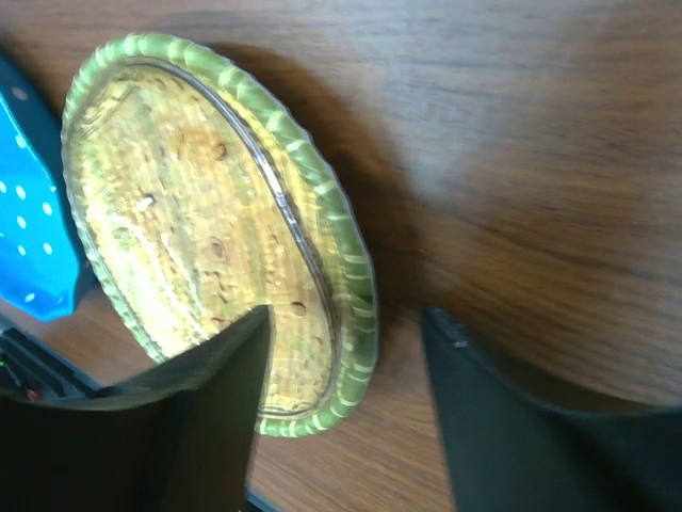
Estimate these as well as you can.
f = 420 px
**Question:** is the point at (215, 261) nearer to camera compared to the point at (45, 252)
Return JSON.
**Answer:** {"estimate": true}

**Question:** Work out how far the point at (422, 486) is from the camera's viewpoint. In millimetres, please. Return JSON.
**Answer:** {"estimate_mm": 193}

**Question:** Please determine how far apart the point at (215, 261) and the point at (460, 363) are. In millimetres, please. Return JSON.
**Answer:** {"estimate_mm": 127}

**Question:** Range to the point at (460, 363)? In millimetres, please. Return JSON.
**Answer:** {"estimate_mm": 98}

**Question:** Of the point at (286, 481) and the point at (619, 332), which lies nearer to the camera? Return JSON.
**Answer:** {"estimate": "point at (619, 332)"}

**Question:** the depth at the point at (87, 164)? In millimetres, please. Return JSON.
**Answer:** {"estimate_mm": 193}

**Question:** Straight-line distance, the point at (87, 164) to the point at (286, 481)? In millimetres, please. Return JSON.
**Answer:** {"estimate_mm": 214}

